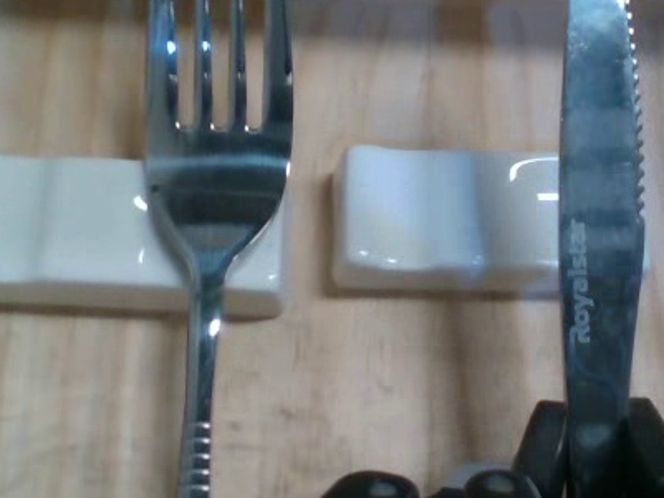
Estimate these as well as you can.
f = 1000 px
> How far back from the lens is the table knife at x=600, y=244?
171 millimeters.
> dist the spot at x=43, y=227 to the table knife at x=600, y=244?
124 millimeters.
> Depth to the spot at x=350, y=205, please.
239 millimeters.
